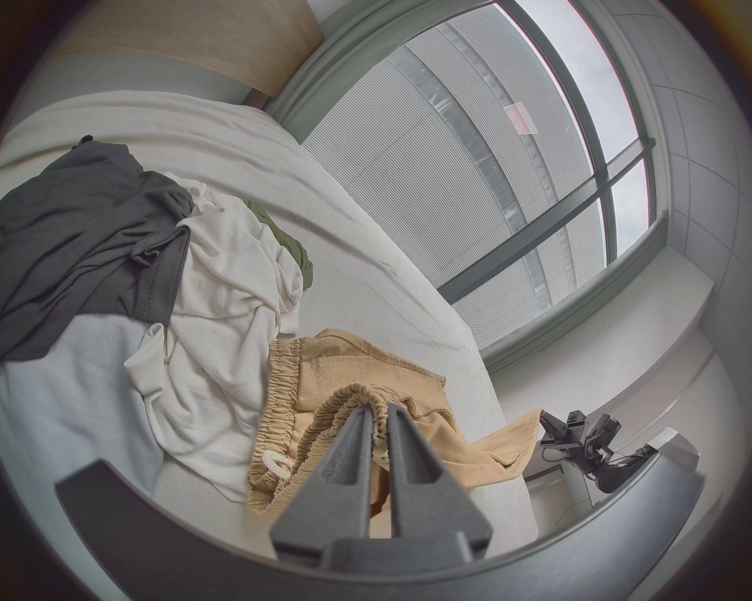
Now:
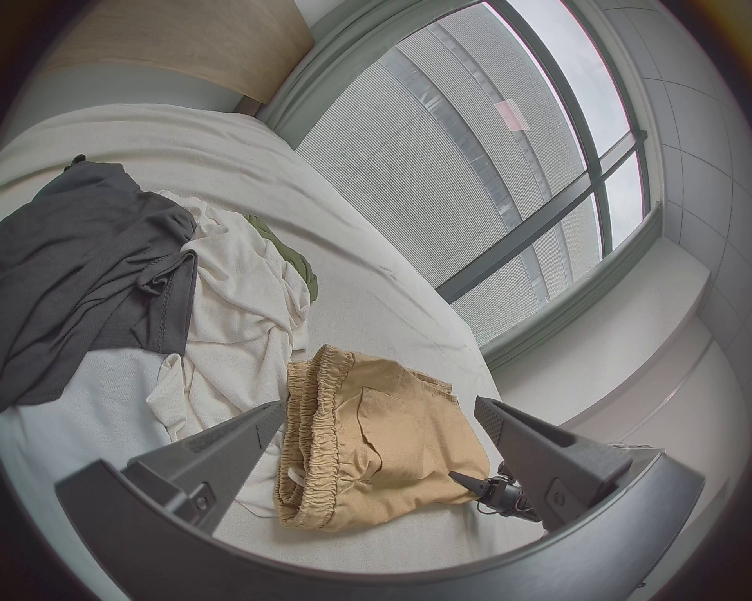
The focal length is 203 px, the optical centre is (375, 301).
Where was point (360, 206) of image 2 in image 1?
[365, 202]
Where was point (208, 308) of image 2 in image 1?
[197, 282]
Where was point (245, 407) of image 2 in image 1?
[223, 383]
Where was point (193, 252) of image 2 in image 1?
[187, 228]
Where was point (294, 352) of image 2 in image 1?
[281, 335]
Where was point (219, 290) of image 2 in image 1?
[208, 265]
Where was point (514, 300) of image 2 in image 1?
[516, 304]
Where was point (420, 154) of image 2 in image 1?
[426, 153]
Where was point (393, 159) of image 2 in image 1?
[398, 157]
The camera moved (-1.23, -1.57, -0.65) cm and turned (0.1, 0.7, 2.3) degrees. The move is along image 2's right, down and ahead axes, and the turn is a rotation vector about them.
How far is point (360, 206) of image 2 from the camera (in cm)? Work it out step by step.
In image 1: (365, 202)
Lens distortion: small
Corrected for the turn = (365, 202) rotated by (-0.1, -0.7, -2.3) degrees = (359, 203)
Parallax in y = 203 − 206 = -3 px, too small to triangulate
Depth by eye ≈ 109.8 cm
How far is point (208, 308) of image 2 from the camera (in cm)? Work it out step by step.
In image 1: (197, 282)
Lens distortion: too large to triangulate
Depth by eye ≈ 14.0 cm
